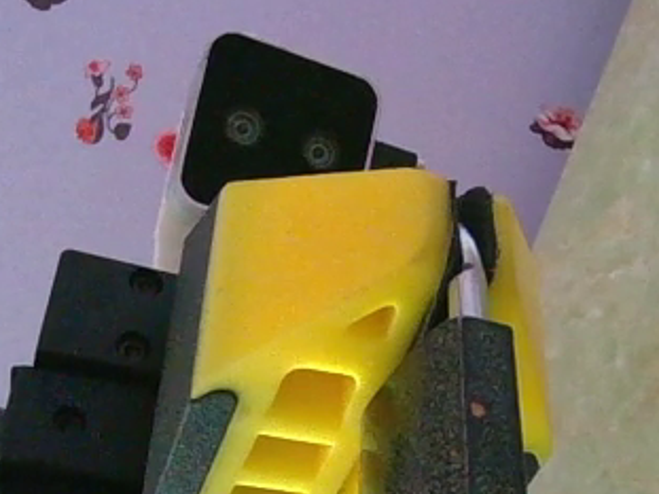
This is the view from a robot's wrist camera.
Relative to the camera, is point (388, 325) nearer than point (486, 24)? Write 1 for yes and 0 for no.
1
the depth at point (263, 465)? Give it in m.
0.116 m
Estimate the real-world distance between point (486, 24) and point (263, 465). Give it in m.
0.632 m
